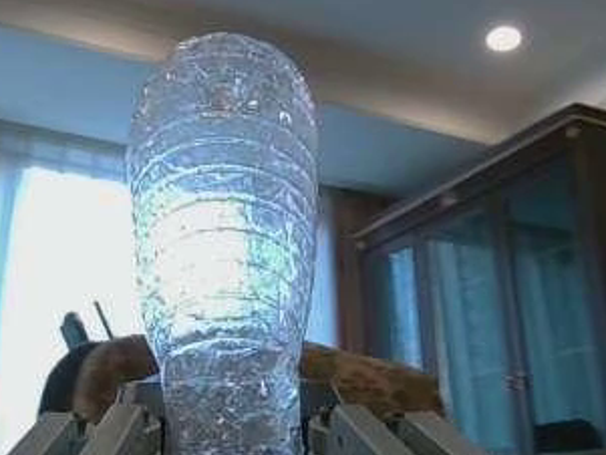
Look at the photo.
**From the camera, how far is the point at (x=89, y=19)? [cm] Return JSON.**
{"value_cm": 319.5}

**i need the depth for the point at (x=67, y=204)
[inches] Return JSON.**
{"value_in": 156.1}

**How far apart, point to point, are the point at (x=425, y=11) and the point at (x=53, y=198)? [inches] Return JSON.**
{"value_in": 79.2}

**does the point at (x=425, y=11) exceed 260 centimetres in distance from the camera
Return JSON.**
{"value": true}

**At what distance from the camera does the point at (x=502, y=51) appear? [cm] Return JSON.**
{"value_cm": 380.6}

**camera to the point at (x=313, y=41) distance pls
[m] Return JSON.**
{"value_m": 3.656}

